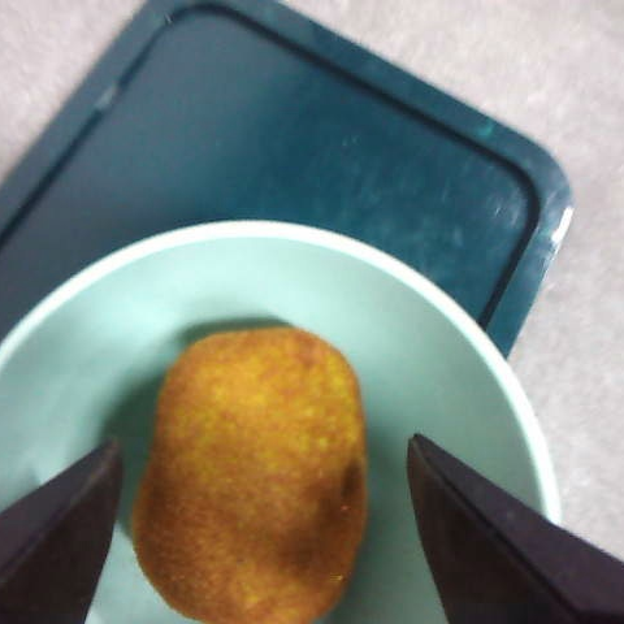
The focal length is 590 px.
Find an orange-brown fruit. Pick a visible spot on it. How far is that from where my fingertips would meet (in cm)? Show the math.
Where the fingertips would meet: at (272, 454), depth ≈ 12.3 cm
Orange-brown fruit: at (255, 469), depth ≈ 12.8 cm
Forward = object depth - fingertip depth = 12.8 - 12.3 = 0.5 cm
Right of the fingertips ≈ -0.4 cm
Down from the fingertips ≈ 0.4 cm
Straight-line distance = √(forward² + right² + down²) = √(0.5² + (-0.4)² + 0.4²) = 0.8 cm
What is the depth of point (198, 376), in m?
0.137
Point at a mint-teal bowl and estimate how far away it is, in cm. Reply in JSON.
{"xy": [440, 326], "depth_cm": 13.2}
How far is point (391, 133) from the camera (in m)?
0.205
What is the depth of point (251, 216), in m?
0.193
